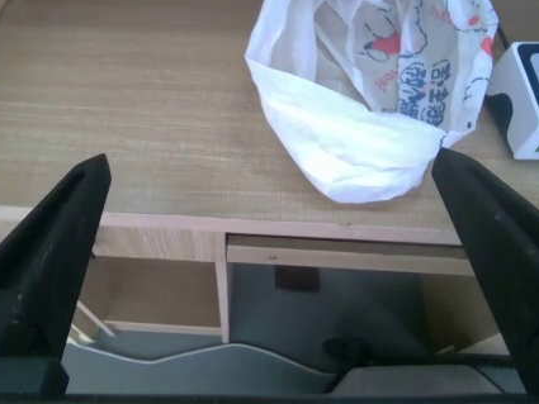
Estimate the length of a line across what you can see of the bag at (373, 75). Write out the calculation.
Real size: about 22.8 cm
Endpoints: (251, 75), (490, 75)
Size in pixels = 490 - 251 = 239 px
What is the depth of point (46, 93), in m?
0.46
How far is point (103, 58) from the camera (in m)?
0.49
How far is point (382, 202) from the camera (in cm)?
39.4
